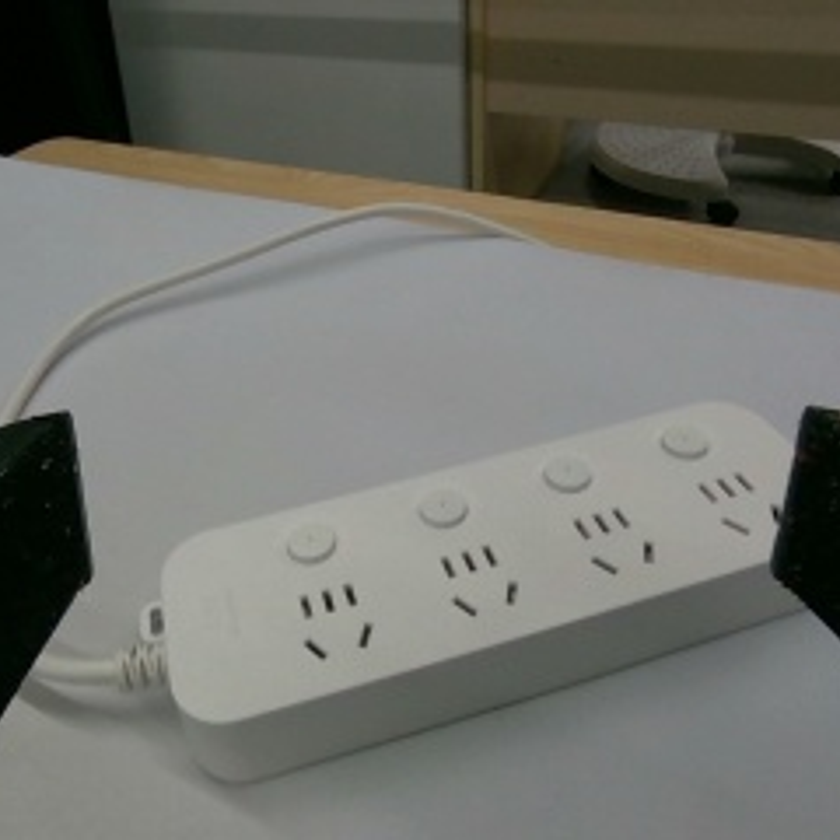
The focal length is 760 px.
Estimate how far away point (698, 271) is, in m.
0.391
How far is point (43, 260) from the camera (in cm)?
47.1
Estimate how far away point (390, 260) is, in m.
0.427
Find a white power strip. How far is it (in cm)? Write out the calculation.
Location: (379, 610)
Edge pixels: (455, 471), (514, 698)
Apparent span = √((514 − 455)² + (698 − 471)²) = 235 px
Physical span ≈ 7.1 cm
Depth = focal length × physical span ÷ apparent span = 760 × 7.1 ÷ 235 = 23.0 cm
